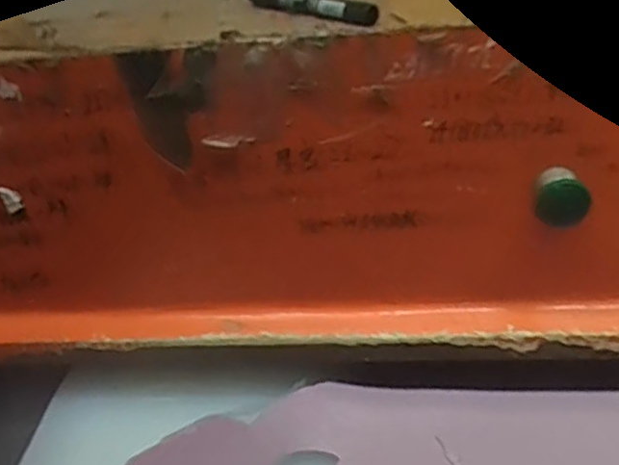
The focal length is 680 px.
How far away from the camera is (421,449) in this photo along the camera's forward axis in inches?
19.64

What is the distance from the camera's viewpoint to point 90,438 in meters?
0.593

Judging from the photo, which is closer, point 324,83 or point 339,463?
point 324,83

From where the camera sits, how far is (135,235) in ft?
1.764

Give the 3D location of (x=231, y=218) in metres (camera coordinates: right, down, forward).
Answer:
(-0.060, -0.011, 0.518)

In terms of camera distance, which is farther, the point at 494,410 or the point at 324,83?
the point at 494,410

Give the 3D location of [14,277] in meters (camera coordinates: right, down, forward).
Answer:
(-0.242, 0.037, 0.554)

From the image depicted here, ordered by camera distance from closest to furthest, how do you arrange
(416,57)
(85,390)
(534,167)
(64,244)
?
1. (416,57)
2. (534,167)
3. (64,244)
4. (85,390)

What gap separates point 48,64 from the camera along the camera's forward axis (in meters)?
0.417

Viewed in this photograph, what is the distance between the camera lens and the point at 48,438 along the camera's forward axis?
580 millimetres

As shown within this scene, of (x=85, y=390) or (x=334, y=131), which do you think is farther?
(x=85, y=390)

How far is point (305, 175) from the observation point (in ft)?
1.558

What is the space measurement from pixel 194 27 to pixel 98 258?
196mm

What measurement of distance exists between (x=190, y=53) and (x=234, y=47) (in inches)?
1.06

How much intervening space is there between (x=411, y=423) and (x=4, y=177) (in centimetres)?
35.4

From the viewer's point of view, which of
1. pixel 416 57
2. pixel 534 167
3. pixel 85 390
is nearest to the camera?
pixel 416 57

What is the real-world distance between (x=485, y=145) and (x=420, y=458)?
22.9 centimetres

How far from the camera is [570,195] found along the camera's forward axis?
440 millimetres

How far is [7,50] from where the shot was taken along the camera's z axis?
44.0 cm

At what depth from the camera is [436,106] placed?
0.436m

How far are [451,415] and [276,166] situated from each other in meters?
0.241

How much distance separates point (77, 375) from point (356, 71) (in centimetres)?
36.3

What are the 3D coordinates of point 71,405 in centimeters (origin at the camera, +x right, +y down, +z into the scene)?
(-20.8, 15.1, 58.6)
